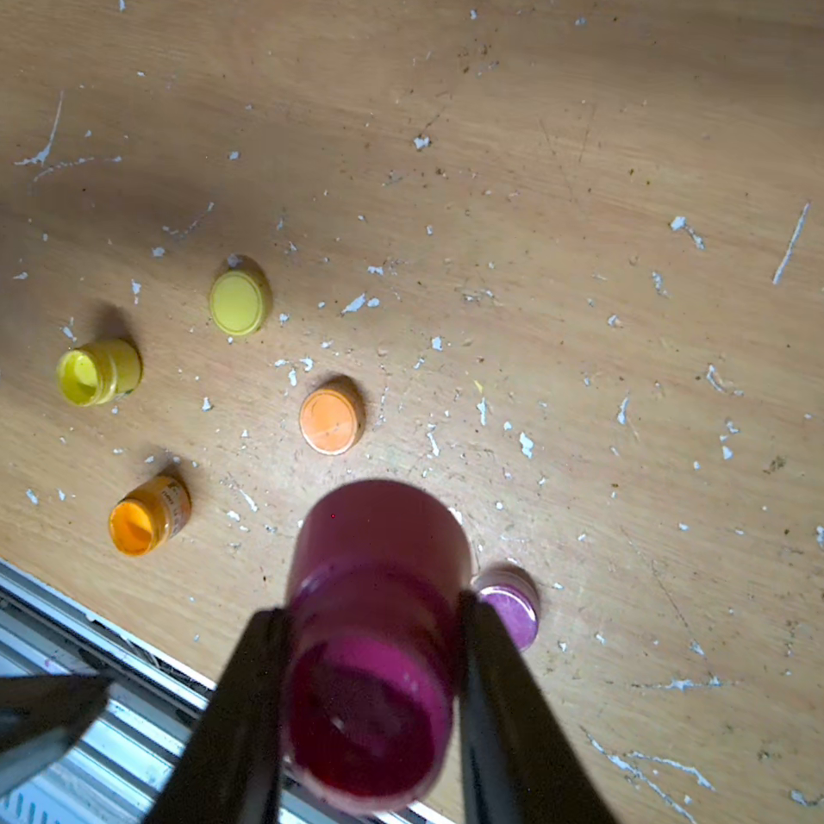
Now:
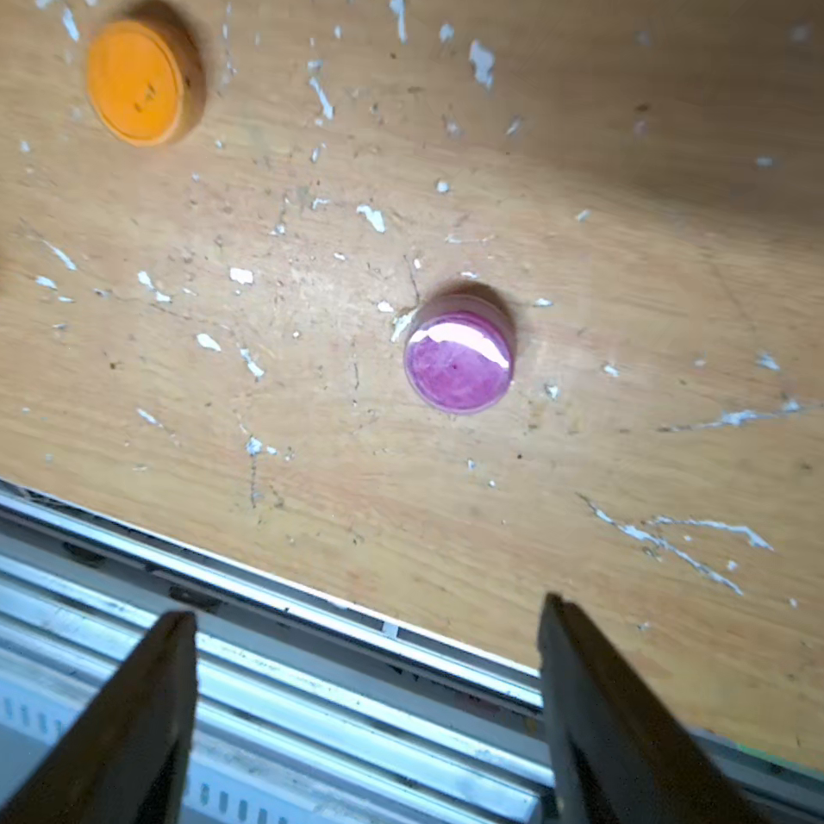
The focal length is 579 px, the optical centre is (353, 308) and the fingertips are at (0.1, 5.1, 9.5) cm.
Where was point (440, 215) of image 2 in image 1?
[496, 521]
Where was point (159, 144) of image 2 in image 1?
[334, 453]
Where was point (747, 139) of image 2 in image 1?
[673, 512]
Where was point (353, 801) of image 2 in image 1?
out of view
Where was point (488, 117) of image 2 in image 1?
[528, 473]
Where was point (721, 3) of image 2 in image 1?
[654, 442]
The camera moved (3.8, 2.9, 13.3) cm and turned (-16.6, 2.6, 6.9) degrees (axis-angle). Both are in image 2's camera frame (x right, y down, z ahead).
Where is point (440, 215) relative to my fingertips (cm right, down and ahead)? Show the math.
Same point in image 1: (496, 521)
Lens distortion: small, but non-square pixels can throw off triangulation
Depth by eye: about 16.7 cm
Right of the camera: about 2.5 cm
Down from the camera: about -2.5 cm
From the fingertips = (right, down, depth) - fingertips = (2.5, -2.5, 16.7) - (0.1, 5.1, 9.5) = (2.4, -7.6, 7.2) cm
Between the fingers? no
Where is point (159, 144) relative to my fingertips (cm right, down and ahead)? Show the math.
Same point in image 1: (334, 453)
Lens distortion: small
Corrected for the turn = (334, 453) rotated by (16.6, -2.6, -6.9) degrees = (316, 286)
Disparity in x = 316 - 159 = 157 px
Pixels from centre = 316 - 353 = -37 px
Depth = (focal length * move right - pixels from centre * move ahead) / disparity = (579 * 3.8 - (-37) * 13.3) / 157 = (2200.2 - (-492.1)) / 157 = 2692.3 / 157 = 17.1 cm
Right of the camera: about -5.8 cm
Down from the camera: about -4.5 cm
From the fingertips = (right, down, depth) - fingertips = (-5.8, -4.5, 17.1) - (0.1, 5.1, 9.5) = (-5.9, -9.6, 7.6) cm
Between the fingers? no
